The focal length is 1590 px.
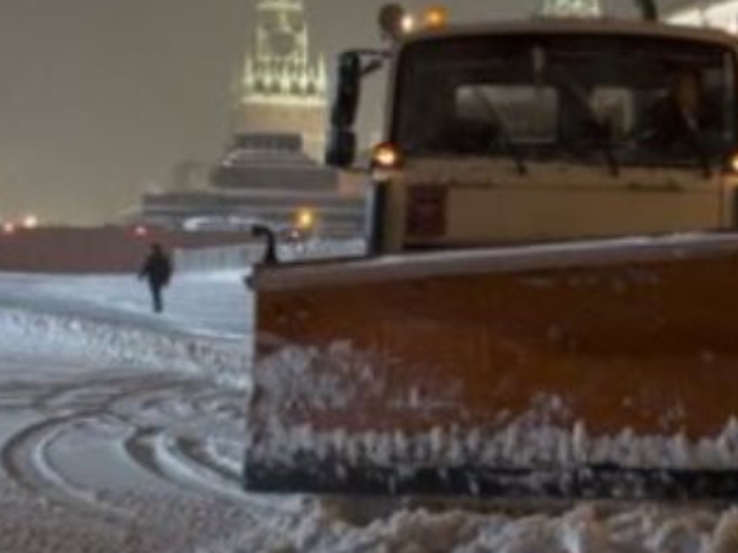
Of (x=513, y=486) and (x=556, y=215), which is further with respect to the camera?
(x=556, y=215)

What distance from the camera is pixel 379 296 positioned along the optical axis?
6.40 m

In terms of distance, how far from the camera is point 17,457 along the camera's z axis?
9518 mm

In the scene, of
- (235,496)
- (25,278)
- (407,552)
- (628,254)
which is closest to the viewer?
(407,552)

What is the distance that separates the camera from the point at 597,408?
6.24 m

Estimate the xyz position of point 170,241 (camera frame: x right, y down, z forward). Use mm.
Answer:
(-8775, -1565, 69846)

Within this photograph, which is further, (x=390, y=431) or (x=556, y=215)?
(x=556, y=215)

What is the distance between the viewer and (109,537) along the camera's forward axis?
23.2 feet

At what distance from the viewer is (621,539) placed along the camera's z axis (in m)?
4.35

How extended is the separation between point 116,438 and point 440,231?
11.0 ft

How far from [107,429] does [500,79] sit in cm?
413

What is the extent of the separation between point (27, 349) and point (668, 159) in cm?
1197

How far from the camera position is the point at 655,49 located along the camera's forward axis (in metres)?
8.60

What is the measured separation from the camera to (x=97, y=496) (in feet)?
26.8

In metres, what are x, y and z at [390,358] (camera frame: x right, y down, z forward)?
(0.09, 0.33, 6.39)

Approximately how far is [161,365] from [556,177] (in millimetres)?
9518

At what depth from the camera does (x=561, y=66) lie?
28.2 feet

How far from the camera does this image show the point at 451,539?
458 cm

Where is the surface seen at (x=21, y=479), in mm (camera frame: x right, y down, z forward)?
(-1911, 1117, 8650)

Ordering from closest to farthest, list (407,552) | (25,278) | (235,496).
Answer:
(407,552)
(235,496)
(25,278)

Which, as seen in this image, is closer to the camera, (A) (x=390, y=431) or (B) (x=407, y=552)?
(B) (x=407, y=552)

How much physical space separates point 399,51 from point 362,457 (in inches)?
121

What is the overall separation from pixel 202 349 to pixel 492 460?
1263cm
